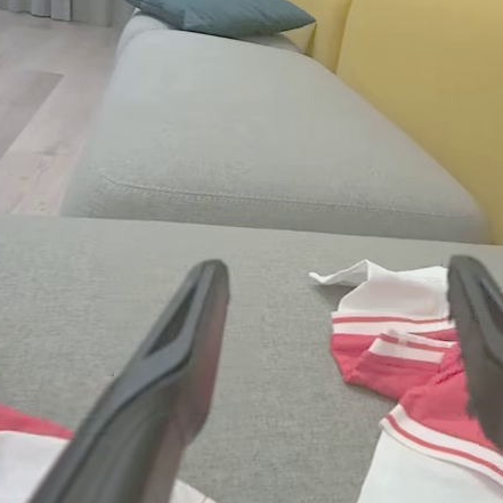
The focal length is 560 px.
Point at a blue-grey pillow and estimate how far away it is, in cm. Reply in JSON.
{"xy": [224, 7], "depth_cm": 164.7}
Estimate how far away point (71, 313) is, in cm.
33.0
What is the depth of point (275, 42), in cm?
180.7
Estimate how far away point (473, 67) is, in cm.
94.2
